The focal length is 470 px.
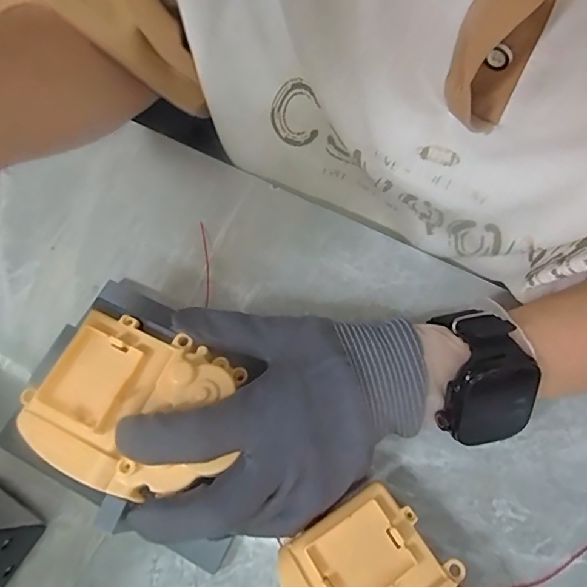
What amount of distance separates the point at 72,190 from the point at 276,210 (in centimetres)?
14.3

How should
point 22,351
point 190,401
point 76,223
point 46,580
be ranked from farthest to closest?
point 76,223 > point 22,351 > point 46,580 > point 190,401

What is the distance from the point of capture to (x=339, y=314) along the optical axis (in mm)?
289

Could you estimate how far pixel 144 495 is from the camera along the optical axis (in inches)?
8.07

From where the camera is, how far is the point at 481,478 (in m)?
0.251

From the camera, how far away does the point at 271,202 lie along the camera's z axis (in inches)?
12.75

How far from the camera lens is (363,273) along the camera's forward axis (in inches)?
11.88

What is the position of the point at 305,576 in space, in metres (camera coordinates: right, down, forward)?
(0.005, 0.125, 0.210)

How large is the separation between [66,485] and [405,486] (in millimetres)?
183

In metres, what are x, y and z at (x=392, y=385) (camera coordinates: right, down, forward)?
(0.047, 0.044, 0.225)

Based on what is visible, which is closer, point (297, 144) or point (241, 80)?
point (241, 80)

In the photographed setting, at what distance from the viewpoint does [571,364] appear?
9.20 inches

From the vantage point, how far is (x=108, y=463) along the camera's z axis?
20.8 centimetres

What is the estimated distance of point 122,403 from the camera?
0.216 metres

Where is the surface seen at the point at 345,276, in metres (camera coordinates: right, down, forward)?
(0.033, -0.011, 0.301)

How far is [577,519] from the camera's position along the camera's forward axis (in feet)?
0.795

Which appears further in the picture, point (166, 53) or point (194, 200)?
point (194, 200)

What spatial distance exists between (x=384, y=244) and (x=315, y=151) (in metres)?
0.076

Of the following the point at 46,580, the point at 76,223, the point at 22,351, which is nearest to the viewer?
the point at 46,580

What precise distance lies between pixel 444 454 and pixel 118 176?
0.906 ft

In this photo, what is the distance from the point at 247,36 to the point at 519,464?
10.72 inches

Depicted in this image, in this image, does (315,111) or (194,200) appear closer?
(315,111)

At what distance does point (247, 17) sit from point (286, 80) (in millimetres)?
42
